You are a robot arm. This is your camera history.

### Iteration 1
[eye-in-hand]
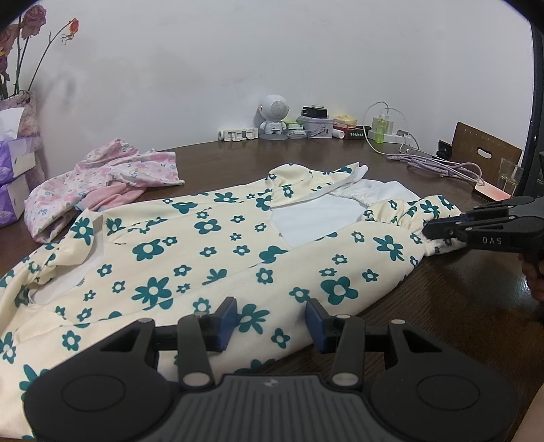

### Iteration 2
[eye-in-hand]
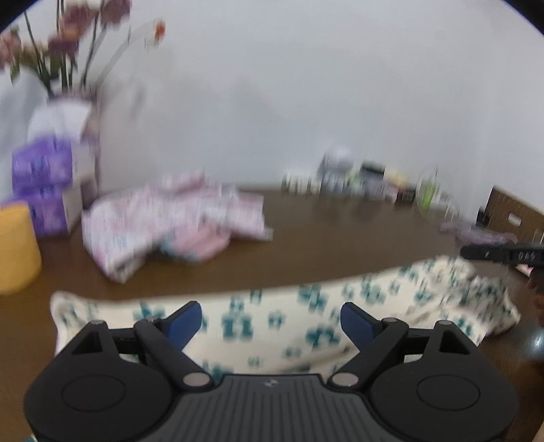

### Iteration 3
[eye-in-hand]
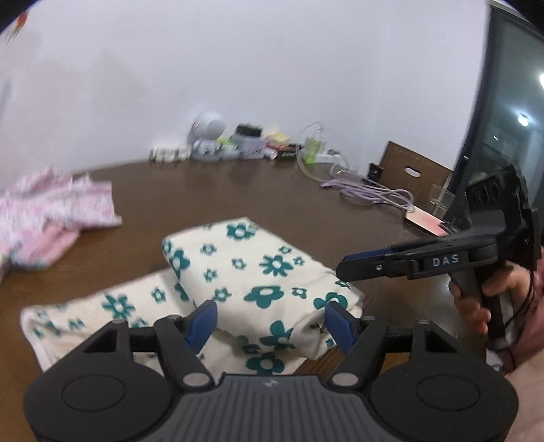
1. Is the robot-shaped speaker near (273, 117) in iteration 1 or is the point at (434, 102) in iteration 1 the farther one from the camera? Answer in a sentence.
Ranking the robot-shaped speaker near (273, 117) in iteration 1 and the point at (434, 102) in iteration 1 by depth, the farther comes out as the point at (434, 102) in iteration 1.
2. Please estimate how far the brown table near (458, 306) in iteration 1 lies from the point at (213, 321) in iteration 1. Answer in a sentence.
A string stretched from the brown table near (458, 306) in iteration 1 to the point at (213, 321) in iteration 1 would measure 208 mm.
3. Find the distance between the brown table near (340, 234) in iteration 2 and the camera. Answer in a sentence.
The range from the camera to the brown table near (340, 234) in iteration 2 is 437 mm.
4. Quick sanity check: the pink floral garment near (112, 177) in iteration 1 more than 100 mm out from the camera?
Yes.
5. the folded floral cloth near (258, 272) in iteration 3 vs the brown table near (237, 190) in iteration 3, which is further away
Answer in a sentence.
When the folded floral cloth near (258, 272) in iteration 3 and the brown table near (237, 190) in iteration 3 are compared by camera distance, the farther is the brown table.
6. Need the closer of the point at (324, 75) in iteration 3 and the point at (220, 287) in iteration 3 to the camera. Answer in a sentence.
Between the point at (324, 75) in iteration 3 and the point at (220, 287) in iteration 3, the lens is nearest to the point at (220, 287) in iteration 3.
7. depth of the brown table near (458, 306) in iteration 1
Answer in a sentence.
The distance between the camera and the brown table near (458, 306) in iteration 1 comes out to 178 mm.
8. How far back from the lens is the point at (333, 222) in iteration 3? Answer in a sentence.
The depth of the point at (333, 222) in iteration 3 is 470 mm.
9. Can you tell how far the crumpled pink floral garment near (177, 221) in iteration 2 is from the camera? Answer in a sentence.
From the lens, the crumpled pink floral garment near (177, 221) in iteration 2 is about 302 mm away.
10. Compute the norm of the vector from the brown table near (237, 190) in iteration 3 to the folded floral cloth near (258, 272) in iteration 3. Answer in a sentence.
Measured in 3D, the distance from the brown table near (237, 190) in iteration 3 to the folded floral cloth near (258, 272) in iteration 3 is 328 mm.
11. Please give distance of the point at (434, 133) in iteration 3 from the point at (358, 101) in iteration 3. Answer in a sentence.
The actual distance between the point at (434, 133) in iteration 3 and the point at (358, 101) in iteration 3 is close to 543 mm.
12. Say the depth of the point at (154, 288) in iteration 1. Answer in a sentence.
The range from the camera to the point at (154, 288) in iteration 1 is 184 mm.
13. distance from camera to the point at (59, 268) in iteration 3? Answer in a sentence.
Seen from the camera, the point at (59, 268) in iteration 3 lies at a depth of 212 mm.
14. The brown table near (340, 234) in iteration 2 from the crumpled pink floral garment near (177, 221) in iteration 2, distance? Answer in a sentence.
A string stretched from the brown table near (340, 234) in iteration 2 to the crumpled pink floral garment near (177, 221) in iteration 2 would measure 276 mm.
